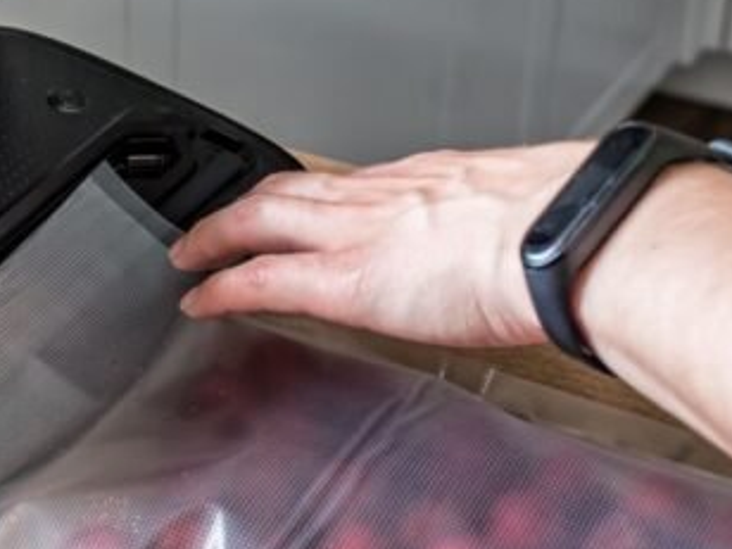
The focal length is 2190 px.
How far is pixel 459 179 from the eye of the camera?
940mm

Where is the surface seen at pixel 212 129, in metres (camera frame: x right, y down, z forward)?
(-0.08, -0.07, 1.11)

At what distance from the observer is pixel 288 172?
3.50 ft

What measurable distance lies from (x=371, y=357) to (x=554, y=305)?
0.60ft

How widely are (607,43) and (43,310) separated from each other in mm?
1612

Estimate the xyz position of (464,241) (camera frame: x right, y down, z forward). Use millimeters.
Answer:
(39, -13, 902)

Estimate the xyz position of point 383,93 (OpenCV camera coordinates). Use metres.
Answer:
(0.01, -0.16, 2.02)

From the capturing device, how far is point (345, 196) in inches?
38.6

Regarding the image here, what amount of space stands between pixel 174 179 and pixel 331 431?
19 centimetres

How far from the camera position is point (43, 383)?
94cm

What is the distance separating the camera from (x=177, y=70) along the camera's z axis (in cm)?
173

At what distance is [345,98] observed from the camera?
196cm

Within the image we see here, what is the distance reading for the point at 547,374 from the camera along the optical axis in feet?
3.41

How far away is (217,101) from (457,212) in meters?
0.90

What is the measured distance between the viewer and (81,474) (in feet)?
2.97

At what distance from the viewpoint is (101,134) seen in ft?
3.54
